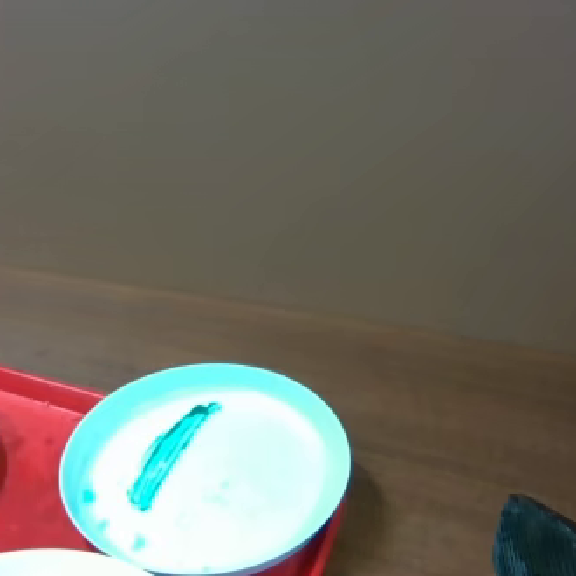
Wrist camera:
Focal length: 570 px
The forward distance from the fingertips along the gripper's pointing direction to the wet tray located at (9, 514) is 19.3 cm.
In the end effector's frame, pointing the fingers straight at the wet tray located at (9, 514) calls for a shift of 13.4 cm left and 18.8 cm down.
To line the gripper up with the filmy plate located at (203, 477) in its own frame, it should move 1.5 cm left and 17.8 cm down.
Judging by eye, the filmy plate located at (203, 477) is 36.6 cm from the camera.
